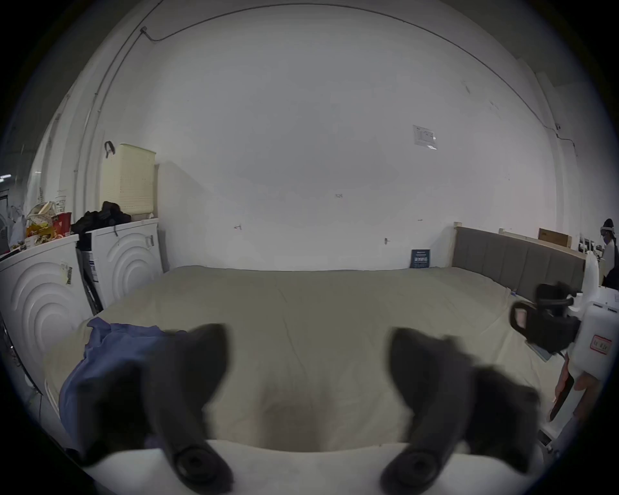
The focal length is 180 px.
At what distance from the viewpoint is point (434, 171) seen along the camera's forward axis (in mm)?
1066

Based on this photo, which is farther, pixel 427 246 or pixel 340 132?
pixel 427 246

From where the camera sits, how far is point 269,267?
116.2 cm

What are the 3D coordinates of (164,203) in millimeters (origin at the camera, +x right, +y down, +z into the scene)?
(-1068, -333, 1044)

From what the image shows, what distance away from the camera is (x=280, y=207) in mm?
1092

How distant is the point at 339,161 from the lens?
1046 millimetres

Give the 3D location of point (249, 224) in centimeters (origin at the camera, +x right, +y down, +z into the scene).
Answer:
(-38.0, -15.1, 110.6)

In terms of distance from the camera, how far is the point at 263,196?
3.526ft

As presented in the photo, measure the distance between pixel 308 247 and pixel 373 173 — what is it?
25.12 inches

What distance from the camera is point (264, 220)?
1.105 meters

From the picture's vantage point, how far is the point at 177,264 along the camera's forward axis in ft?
3.732

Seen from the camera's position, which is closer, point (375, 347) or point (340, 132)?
point (375, 347)

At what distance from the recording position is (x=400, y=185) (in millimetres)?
1086

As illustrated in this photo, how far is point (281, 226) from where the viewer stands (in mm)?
1115

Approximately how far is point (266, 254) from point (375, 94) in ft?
4.468

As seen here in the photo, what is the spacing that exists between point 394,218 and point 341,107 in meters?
0.828

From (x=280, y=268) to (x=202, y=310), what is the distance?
24.67 inches

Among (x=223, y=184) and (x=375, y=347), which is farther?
(x=223, y=184)

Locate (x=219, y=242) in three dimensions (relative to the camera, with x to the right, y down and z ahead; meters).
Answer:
(-0.605, -0.037, 1.122)

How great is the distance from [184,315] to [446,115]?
82.85 inches

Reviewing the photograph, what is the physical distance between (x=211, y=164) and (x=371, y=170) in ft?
3.452
